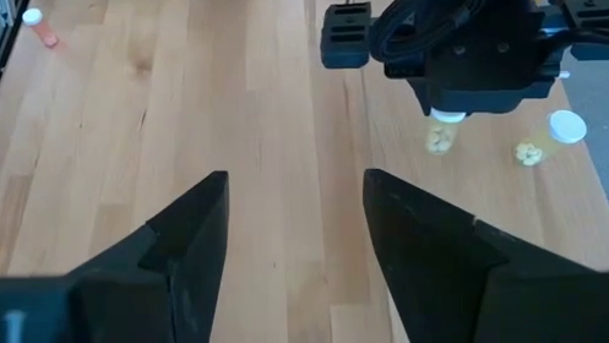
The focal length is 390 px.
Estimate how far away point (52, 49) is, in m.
0.62
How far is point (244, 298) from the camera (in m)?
0.44
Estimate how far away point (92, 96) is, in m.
0.58
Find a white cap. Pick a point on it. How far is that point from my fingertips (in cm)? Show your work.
Where the fingertips would meet: pixel (300, 185), depth ≈ 10.9 cm
White cap: pixel (567, 129), depth ≈ 30.0 cm
Ahead = object depth - fingertip depth = 30.0 - 10.9 = 19.1 cm
Right of the fingertips ≈ 22.6 cm
Down from the fingertips ≈ -1.0 cm
Distance = √(ahead² + right² + down²) = √(19.1² + 22.6² + (-1.0)²) = 29.6 cm
